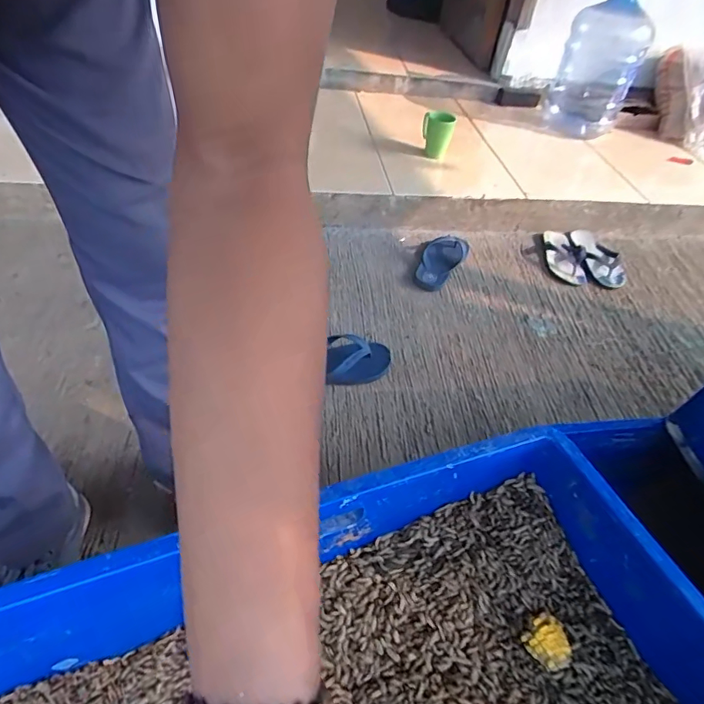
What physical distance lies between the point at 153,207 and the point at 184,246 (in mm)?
279

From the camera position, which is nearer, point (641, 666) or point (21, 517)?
point (641, 666)

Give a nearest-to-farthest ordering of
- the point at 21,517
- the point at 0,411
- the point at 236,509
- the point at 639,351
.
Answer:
the point at 236,509
the point at 0,411
the point at 21,517
the point at 639,351

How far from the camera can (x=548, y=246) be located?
1.421m

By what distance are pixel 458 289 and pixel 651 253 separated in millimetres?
622

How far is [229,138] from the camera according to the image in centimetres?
20.2

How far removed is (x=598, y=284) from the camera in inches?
51.47

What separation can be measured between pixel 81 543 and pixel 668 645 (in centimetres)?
72.7

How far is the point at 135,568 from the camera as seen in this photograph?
374 millimetres

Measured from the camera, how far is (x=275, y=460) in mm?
187

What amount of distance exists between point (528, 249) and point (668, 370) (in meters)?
0.506

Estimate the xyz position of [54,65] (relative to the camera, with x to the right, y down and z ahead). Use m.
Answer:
(-0.233, -0.224, 0.383)

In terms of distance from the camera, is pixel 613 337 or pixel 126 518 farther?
pixel 613 337

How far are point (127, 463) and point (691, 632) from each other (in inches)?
30.89

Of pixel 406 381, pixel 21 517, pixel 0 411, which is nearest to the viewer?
pixel 0 411

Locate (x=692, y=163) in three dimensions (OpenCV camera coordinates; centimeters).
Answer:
(110.8, -61.2, 159.0)

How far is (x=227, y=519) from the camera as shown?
0.181 m

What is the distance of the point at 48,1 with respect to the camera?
36.2cm

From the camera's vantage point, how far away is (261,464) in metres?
0.185

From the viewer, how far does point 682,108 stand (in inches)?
73.85

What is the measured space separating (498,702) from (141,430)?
521 millimetres

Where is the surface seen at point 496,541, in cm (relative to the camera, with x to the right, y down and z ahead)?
(14.7, 19.2, 49.6)

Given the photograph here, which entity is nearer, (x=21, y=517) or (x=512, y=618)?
(x=512, y=618)
